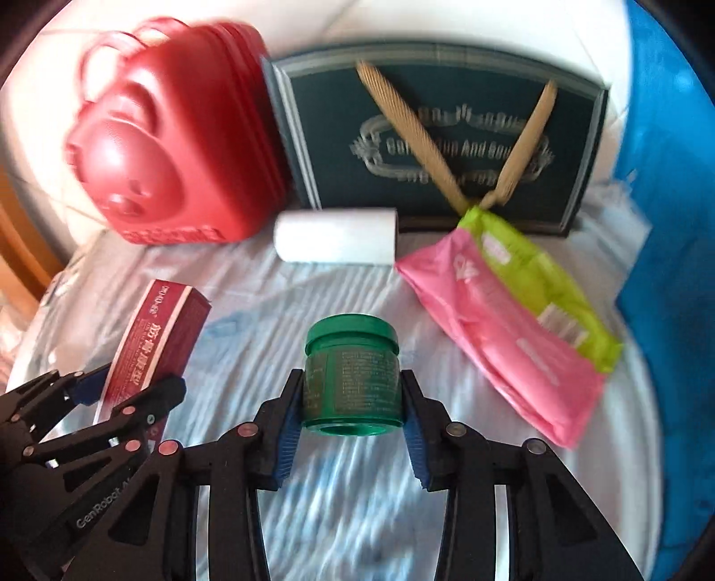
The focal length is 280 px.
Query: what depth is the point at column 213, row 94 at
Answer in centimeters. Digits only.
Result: 14.0
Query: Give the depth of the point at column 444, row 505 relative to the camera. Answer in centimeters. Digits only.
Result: 11.7
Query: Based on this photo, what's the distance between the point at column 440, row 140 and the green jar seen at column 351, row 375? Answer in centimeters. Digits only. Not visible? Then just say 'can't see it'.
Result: 18.0
